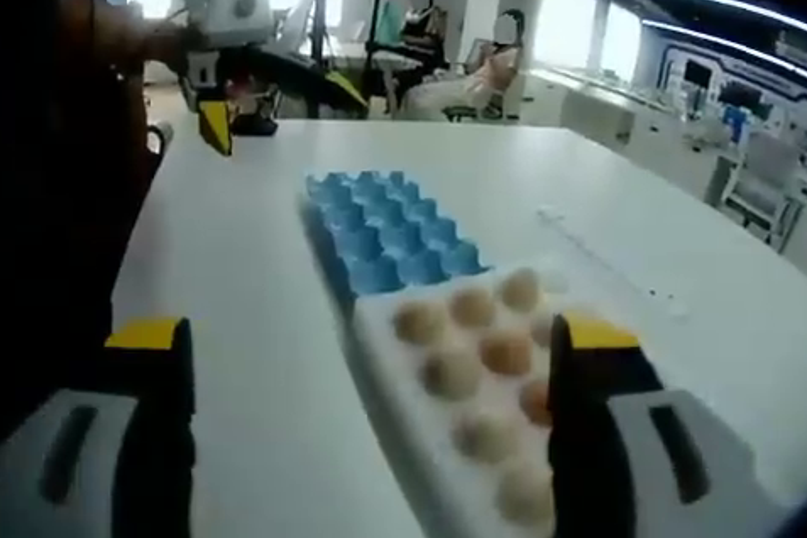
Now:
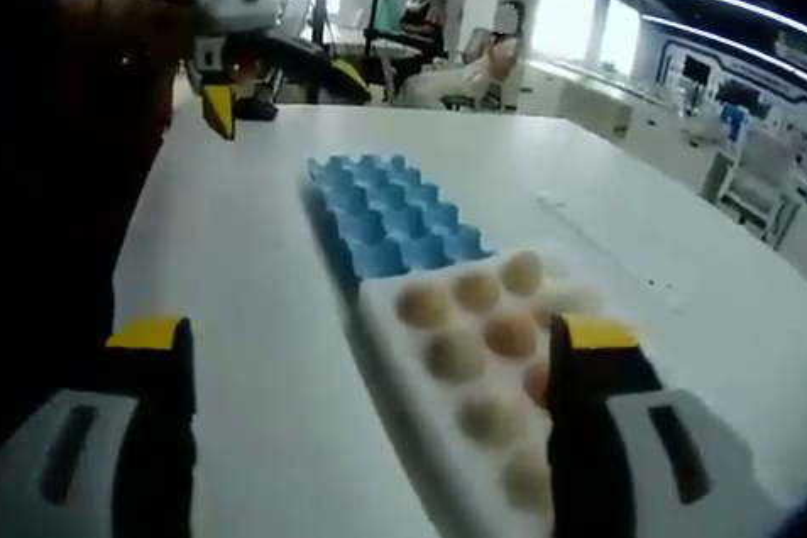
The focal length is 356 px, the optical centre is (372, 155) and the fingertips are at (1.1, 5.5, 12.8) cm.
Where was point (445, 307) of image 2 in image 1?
[441, 323]
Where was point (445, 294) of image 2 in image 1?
[441, 311]
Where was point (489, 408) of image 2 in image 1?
[484, 427]
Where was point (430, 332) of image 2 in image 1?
[425, 350]
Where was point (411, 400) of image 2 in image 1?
[406, 419]
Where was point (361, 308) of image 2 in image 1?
[356, 326]
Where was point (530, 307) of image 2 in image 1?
[527, 323]
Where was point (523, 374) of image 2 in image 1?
[519, 392]
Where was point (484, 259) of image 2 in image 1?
[481, 275]
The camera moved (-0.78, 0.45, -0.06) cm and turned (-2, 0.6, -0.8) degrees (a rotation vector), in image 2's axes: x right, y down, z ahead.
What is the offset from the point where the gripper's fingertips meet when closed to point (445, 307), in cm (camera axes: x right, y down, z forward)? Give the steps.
In image 1: (441, 323)
Lens distortion: large, but it mostly cancels out here
Without the rotation = (441, 323) rotated by (2, -0.6, 0.8) degrees = (434, 309)
Parallax in x = 434 - 445 = -11 px
Pixels from centre = 434 - 372 = 62 px
Depth = (focal length * move right - pixels from centre * move ahead) / parallax = (356 * (-0.78) - 62 * (-0.06)) / (-11) = (-277.68 - (-3.72)) / (-11) = -273.96 / (-11) = 24.9 cm
Right of the camera ≈ 5.6 cm
Down from the camera ≈ 11.6 cm
From the fingertips = (right, down, depth) - fingertips = (5.6, 11.6, 24.9) - (1.1, 5.5, 12.8) = (4.5, 6.1, 12.1) cm
Between the fingers? no
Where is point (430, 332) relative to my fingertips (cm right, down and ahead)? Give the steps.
In image 1: (425, 350)
Lens distortion: large, but it mostly cancels out here
Without the rotation = (425, 350) rotated by (2, -0.6, 0.8) degrees = (418, 335)
Parallax in x = 418 - 430 = -12 px
Pixels from centre = 418 - 372 = 46 px
Depth = (focal length * move right - pixels from centre * move ahead) / parallax = (356 * (-0.78) - 46 * (-0.06)) / (-12) = (-277.68 - (-2.76)) / (-12) = -274.92 / (-12) = 22.9 cm
Right of the camera ≈ 4.2 cm
Down from the camera ≈ 12.7 cm
From the fingertips = (right, down, depth) - fingertips = (4.2, 12.7, 22.9) - (1.1, 5.5, 12.8) = (3.1, 7.2, 10.1) cm
Between the fingers? no
